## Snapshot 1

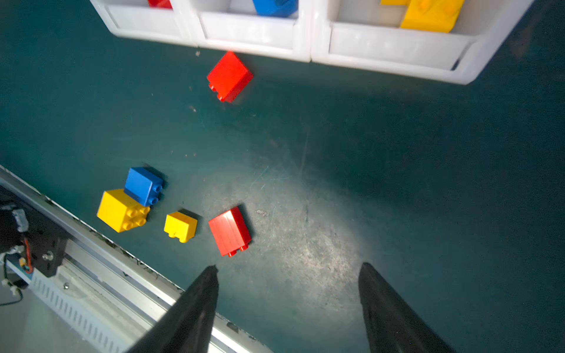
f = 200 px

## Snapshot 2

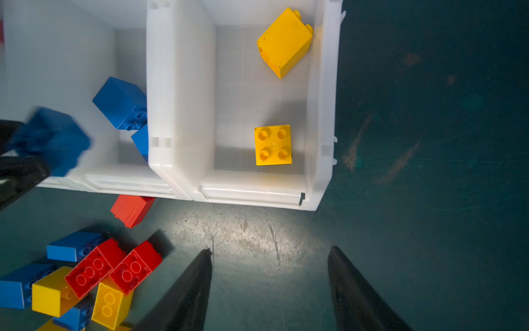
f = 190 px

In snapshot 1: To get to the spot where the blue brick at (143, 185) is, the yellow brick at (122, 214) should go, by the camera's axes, 1.7 centimeters right, 2.9 centimeters up and 1.1 centimeters forward.
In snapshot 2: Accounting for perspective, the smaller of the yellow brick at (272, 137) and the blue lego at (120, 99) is the yellow brick.
